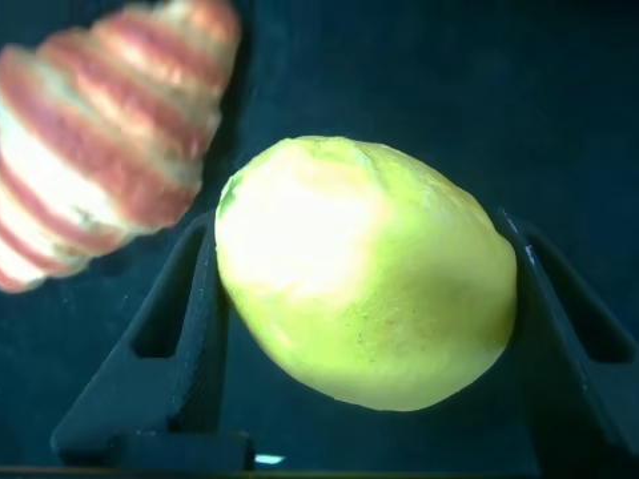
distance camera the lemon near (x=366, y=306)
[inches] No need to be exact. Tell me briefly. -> The depth of the lemon near (x=366, y=306) is 3 inches.
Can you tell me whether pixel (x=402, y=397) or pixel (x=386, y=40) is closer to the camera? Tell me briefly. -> Out of pixel (x=402, y=397) and pixel (x=386, y=40), closest to the camera is pixel (x=402, y=397).
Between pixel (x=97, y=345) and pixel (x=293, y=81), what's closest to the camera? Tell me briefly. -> Comparing pixel (x=97, y=345) with pixel (x=293, y=81), the nearer to the camera is pixel (x=293, y=81).
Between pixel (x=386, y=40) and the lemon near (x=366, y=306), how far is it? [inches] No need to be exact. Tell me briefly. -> The lemon near (x=366, y=306) and pixel (x=386, y=40) sit about 5 inches from each other.
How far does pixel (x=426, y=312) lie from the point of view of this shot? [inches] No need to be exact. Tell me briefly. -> The range from the camera to pixel (x=426, y=312) is 4 inches.
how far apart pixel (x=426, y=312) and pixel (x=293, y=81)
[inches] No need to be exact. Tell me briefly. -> In the real scene, pixel (x=426, y=312) and pixel (x=293, y=81) are separated by 5 inches, point to point.
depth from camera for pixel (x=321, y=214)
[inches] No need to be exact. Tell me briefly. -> From the viewpoint of this photo, pixel (x=321, y=214) is 3 inches away.
